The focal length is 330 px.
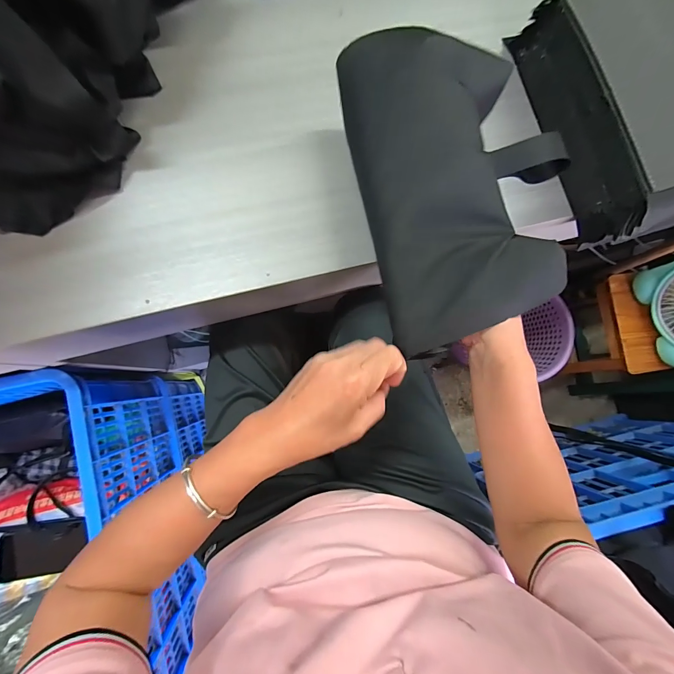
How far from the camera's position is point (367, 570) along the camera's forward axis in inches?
12.26

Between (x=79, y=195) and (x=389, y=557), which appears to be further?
(x=79, y=195)

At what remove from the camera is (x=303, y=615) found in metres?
0.264

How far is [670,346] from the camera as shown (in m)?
0.706

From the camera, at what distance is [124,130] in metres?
0.353

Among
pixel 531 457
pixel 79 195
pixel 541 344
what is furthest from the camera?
pixel 541 344

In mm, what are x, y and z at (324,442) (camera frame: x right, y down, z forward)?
(-10, 85, 268)

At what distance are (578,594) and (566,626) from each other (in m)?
0.035

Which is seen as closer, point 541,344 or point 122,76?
point 122,76

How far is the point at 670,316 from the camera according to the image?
703 millimetres

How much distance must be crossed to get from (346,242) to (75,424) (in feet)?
1.436

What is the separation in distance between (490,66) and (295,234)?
0.776 feet

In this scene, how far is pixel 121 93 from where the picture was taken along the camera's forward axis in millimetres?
337

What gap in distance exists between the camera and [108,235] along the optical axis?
360 millimetres

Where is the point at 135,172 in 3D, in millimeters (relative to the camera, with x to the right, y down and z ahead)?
(-223, -183, 372)

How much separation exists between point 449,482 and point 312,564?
19.7 cm

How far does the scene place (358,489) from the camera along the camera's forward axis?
1.386ft

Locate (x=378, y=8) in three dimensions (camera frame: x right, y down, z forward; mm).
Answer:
(53, -420, 428)

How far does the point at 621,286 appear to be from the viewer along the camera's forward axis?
74.1cm

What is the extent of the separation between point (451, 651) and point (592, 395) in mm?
1183

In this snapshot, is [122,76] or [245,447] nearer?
[245,447]

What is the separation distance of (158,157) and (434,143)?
0.305 meters

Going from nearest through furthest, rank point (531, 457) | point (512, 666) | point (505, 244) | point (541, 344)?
point (512, 666)
point (505, 244)
point (531, 457)
point (541, 344)
